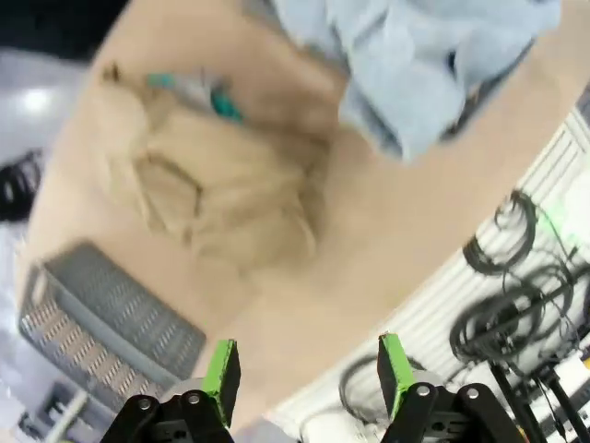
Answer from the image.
(1) What distance separates the surface at (182, 32) from the camera? Report lengths in meters.
Solution: 0.375 meters
(2) At what distance from the camera does the jeans at pixel (415, 65) appear? Report lengths in meters.
Solution: 0.205 meters
(3) Next, the distance between the surface at (194, 63) and the jeans at pixel (415, 65). Report lengths in meters.
Solution: 0.297 meters
(4) Estimate how far from the lens the surface at (450, 270) is. Report lengths in meters.
Solution: 0.604 meters
(5) What's the depth to the surface at (76, 266)? Report lengths in meters.
Solution: 0.429 meters
(6) Can you tell how far the surface at (436, 53) is from the camera? Report lengths in meters.
Solution: 0.209 meters
(7) Looking at this photo, would you say the surface at (194, 63) is nearer to the camera than the surface at (156, 101)?
Solution: no
